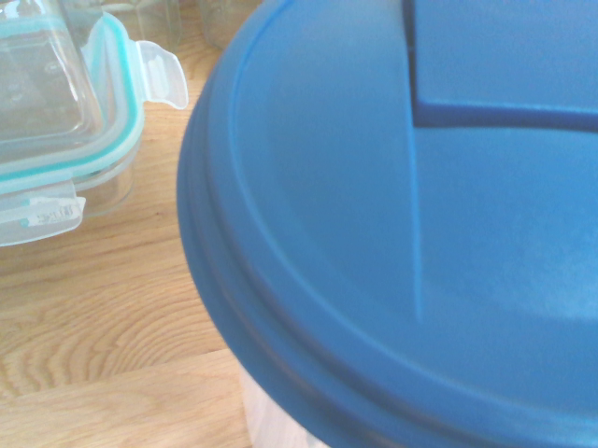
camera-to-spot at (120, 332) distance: 30 centimeters
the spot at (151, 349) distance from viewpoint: 30 centimeters
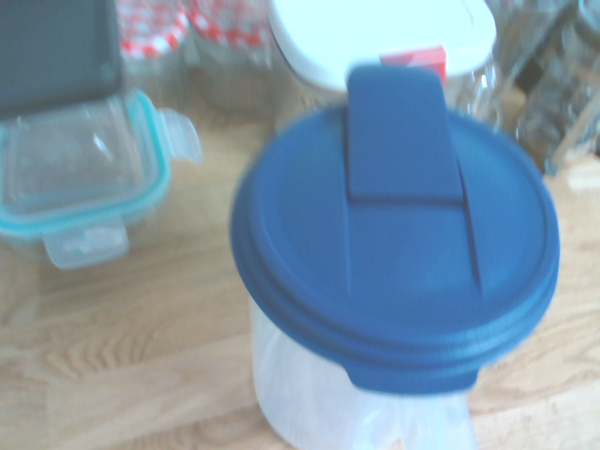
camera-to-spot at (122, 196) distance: 39 centimeters
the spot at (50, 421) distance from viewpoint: 37 centimeters
